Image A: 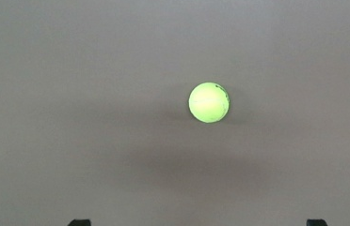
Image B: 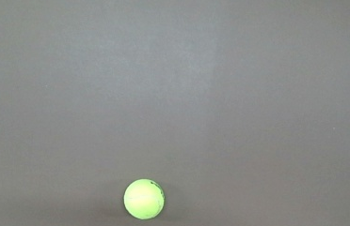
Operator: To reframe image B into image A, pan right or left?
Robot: Left
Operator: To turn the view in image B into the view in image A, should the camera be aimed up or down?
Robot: Down
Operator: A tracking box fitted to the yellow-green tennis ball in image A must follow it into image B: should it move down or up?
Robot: Down
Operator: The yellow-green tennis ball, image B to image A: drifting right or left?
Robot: Right
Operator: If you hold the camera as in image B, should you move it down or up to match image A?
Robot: Down
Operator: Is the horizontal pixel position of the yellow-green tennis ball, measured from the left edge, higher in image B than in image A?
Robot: No
